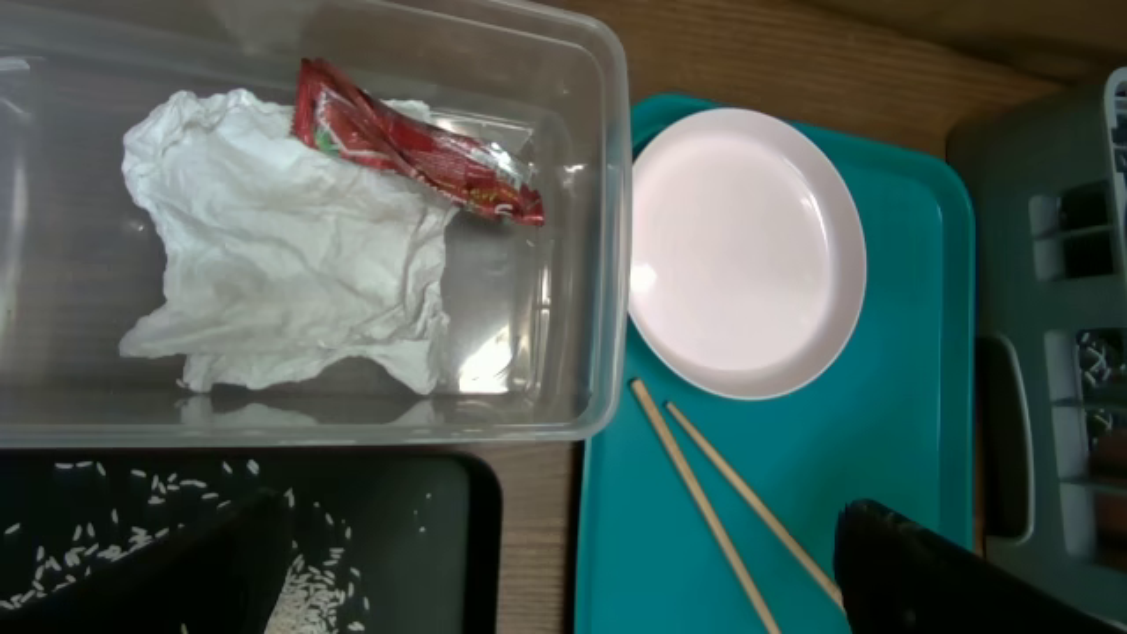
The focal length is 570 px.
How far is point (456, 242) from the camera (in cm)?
32.8
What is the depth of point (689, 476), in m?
0.362
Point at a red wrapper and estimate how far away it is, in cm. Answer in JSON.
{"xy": [346, 124], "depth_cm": 28.2}
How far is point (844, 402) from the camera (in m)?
0.404
